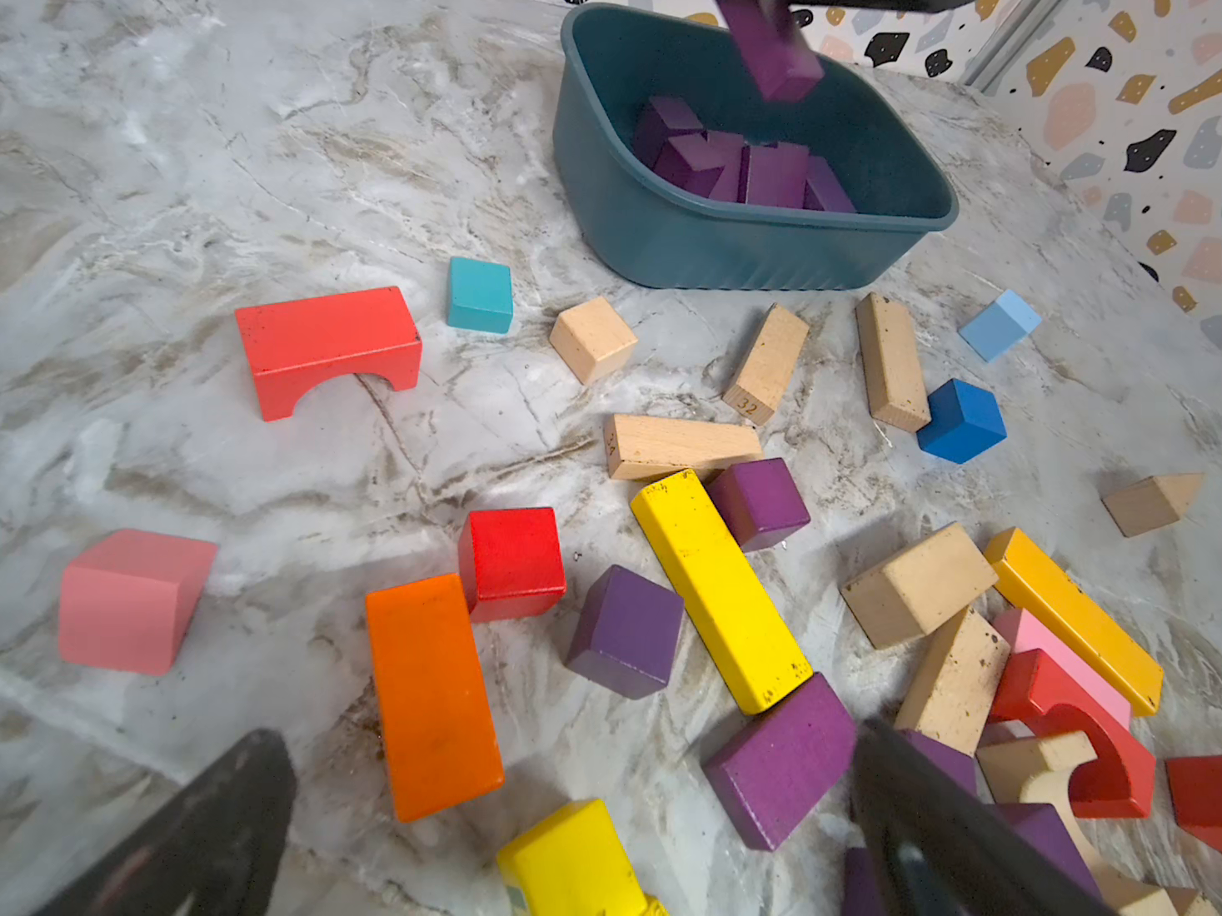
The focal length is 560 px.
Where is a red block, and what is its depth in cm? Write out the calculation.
Pixel: (311, 341)
Opposite edges: (250, 366), (415, 327)
Size in pixels = √((415 − 250)² + (366 − 327)²) = 170 px
Real size ≈ 5.6 cm
Depth = focal length × real size / size in pixels = 560 × 5.6 / 170 = 18.4 cm
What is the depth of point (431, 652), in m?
0.162
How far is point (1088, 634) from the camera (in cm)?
26.8
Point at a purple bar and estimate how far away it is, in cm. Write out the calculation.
Pixel: (773, 772)
Opposite edges: (729, 816), (847, 711)
Size in pixels = √((847 − 729)² + (816 − 711)²) = 158 px
Real size ≈ 5.9 cm
Depth = focal length × real size / size in pixels = 560 × 5.9 / 158 = 20.9 cm
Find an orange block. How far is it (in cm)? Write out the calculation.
Pixel: (445, 764)
Opposite edges: (380, 708), (484, 685)
Size in pixels = √((484 − 380)² + (708 − 685)²) = 107 px
Real size ≈ 2.8 cm
Depth = focal length × real size / size in pixels = 560 × 2.8 / 107 = 14.7 cm
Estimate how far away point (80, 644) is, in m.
0.155
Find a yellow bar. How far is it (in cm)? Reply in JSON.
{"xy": [761, 664], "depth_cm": 21.0}
